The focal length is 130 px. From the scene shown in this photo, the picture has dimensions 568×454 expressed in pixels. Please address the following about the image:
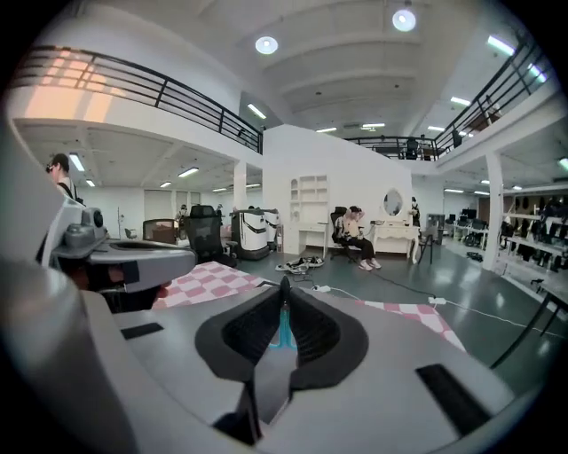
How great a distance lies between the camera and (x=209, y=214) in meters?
1.72

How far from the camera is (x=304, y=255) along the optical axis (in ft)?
9.74

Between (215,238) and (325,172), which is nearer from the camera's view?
(215,238)

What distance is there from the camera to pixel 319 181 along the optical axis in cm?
313.0

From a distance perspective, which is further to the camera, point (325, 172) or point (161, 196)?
point (161, 196)

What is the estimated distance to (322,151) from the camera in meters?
3.08

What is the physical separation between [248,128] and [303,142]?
102.77 inches

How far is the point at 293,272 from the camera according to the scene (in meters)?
2.12

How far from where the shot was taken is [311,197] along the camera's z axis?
323.7 cm

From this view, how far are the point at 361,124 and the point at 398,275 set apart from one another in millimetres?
7197

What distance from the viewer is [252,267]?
2.38 m

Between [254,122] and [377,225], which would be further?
[254,122]

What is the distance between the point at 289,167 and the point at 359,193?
1912mm

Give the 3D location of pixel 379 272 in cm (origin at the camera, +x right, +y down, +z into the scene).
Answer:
(160.0, 84.4, 195.2)

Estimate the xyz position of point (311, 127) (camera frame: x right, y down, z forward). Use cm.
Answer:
(142.3, -534.5, 650.5)

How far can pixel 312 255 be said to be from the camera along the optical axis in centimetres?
296.3

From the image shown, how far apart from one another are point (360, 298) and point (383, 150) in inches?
187.81
